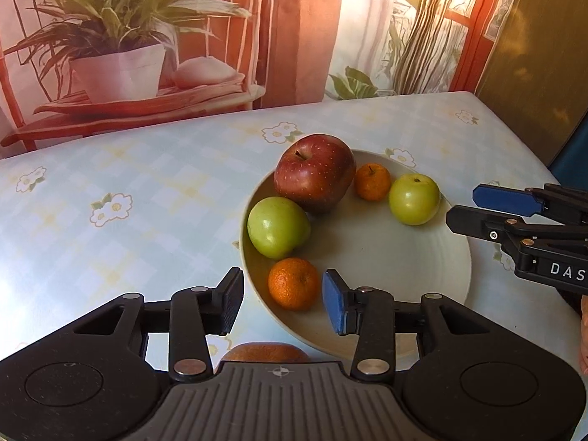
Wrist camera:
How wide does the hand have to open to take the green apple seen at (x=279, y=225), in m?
0.043 meters
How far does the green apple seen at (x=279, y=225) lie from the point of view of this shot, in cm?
21.7 centimeters
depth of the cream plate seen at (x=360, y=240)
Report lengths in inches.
10.2 inches
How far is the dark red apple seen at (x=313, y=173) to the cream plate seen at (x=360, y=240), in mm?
74 millimeters
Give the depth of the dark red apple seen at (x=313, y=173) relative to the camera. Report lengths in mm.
232 millimeters
